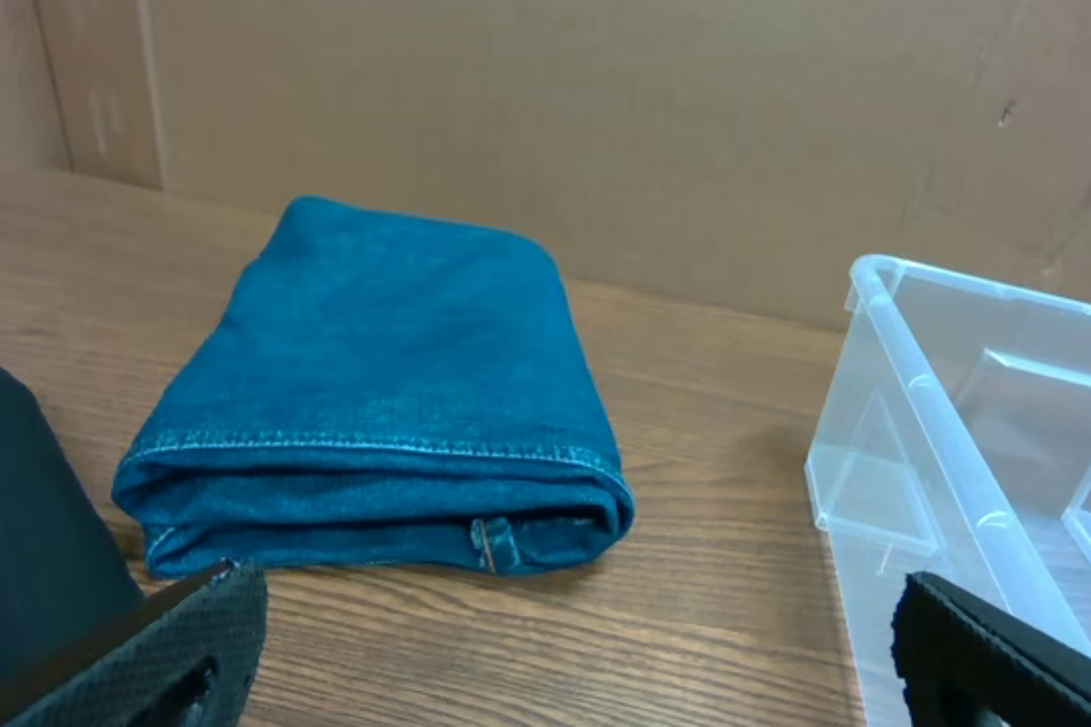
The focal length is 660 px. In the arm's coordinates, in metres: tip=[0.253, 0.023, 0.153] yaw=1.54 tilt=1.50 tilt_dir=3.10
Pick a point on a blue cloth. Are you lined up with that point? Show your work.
Blue cloth: at (376, 431)
Spot straight below the gripper: below the image
Error right in the image ≈ -0.068 m
Error up in the image ≈ 0.163 m
Image right, in the arm's axes = (cos(yaw), sin(yaw)) = (cos(1.54), sin(1.54)) = (0.031, 1.000)
Image up, in the arm's axes = (-sin(yaw), cos(yaw)) = (-1.000, 0.031)
Move = error right × image right + error up × image up = -0.068 × (0.031, 1.000) + 0.163 × (-1.000, 0.031) = (-0.165, -0.063) m
Goal = tip + move = (0.253, 0.023) + (-0.165, -0.063) = (0.088, -0.040) m
Length of the move = √((-0.165)² + (-0.063)²) = 0.177 m
Lined up (within 0.02 m)? 0.177 ≥ 0.02, so no
